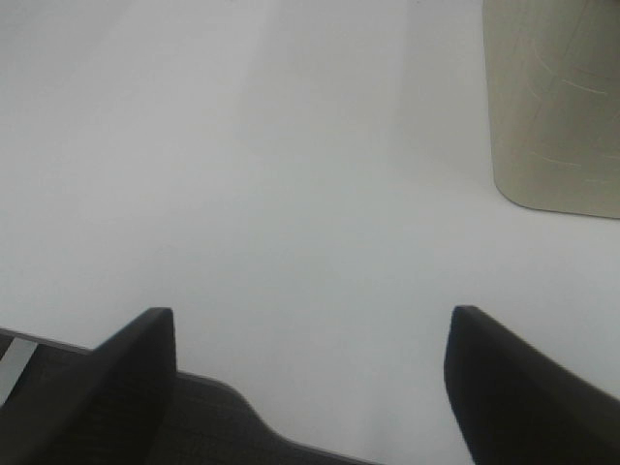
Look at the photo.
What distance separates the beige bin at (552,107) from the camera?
32.5 centimetres.

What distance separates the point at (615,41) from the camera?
27.0 centimetres.

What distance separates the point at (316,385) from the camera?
32.5 centimetres.

